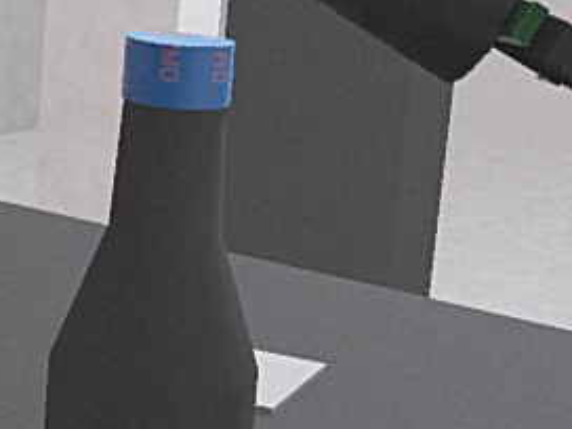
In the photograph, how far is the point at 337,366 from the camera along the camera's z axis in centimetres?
93.2

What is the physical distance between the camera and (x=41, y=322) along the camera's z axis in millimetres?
961

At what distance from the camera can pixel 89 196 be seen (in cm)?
214.0

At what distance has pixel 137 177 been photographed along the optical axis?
17.52 inches
